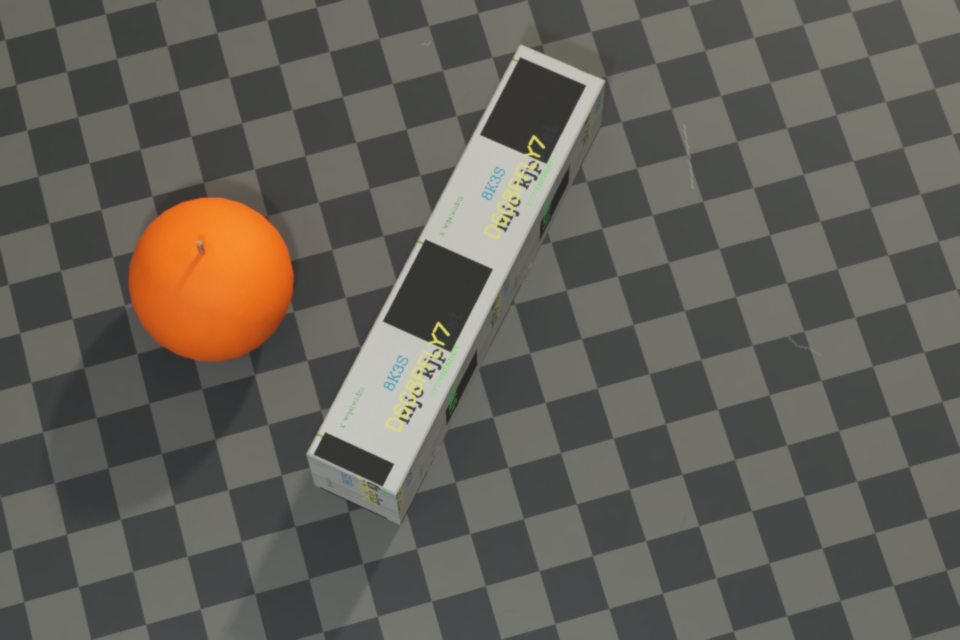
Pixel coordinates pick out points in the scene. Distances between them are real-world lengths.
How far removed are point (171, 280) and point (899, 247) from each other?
0.295 m

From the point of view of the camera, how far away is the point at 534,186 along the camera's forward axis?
908mm

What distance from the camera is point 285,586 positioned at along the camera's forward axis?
0.902 metres

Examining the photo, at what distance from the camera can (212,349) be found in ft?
2.940

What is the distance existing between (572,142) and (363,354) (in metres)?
0.119

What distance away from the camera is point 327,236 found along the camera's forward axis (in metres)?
0.951

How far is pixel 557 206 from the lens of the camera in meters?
0.945

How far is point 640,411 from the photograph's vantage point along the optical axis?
925 millimetres

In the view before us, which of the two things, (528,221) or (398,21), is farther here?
(398,21)

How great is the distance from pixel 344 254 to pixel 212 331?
0.082 meters

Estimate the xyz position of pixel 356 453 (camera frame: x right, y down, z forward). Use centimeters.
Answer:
(-4.6, 5.0, 87.2)

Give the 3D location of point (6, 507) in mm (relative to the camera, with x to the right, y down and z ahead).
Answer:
(-186, 74, 913)

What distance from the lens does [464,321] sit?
2.918 feet

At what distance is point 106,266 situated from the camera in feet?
3.107

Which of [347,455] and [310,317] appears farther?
[310,317]

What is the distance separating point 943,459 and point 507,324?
18.1 cm

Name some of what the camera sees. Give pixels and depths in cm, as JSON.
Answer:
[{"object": "box", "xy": [457, 286], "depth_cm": 89.4}]
